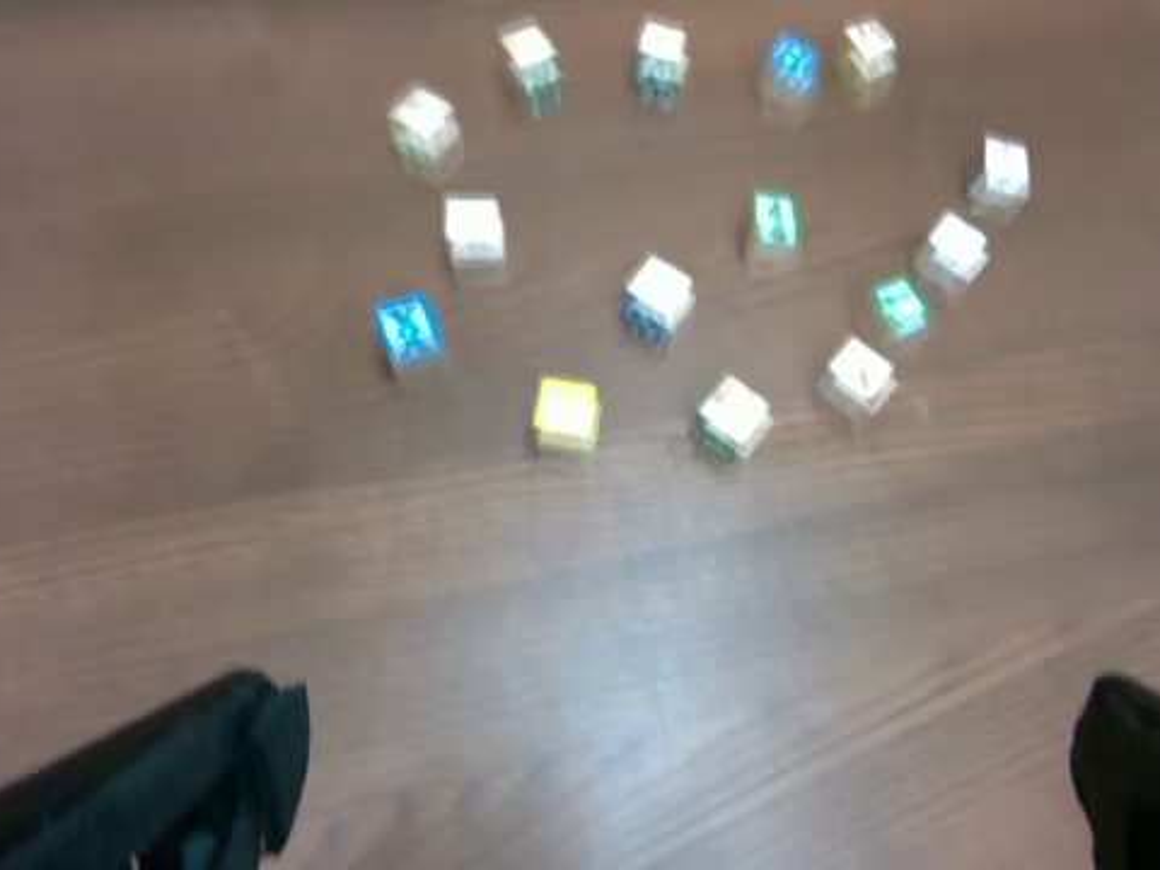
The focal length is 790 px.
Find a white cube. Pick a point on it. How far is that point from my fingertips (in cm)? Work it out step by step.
Where the fingertips would meet: at (651, 714), depth ≈ 9.5 cm
White cube: at (859, 385), depth ≈ 45.0 cm
Forward = object depth - fingertip depth = 45.0 - 9.5 = 35.5 cm
Right of the fingertips ≈ 11.5 cm
Down from the fingertips ≈ -6.3 cm
Straight-line distance = sqrt(forward^2 + right^2 + down^2) = sqrt(35.5^2 + 11.5^2 + (-6.3)^2) = 37.8 cm
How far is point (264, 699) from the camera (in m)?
0.09
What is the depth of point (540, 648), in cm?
39.7
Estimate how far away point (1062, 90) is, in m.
0.61
